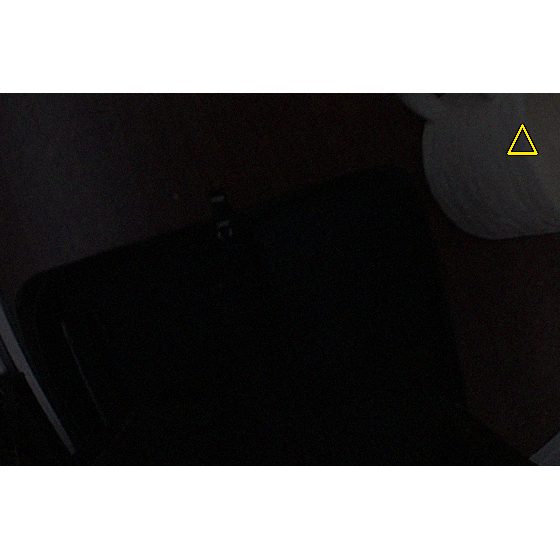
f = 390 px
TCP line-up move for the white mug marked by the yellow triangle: 10 cm right, then 6 cm up
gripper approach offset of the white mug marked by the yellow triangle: 9 cm
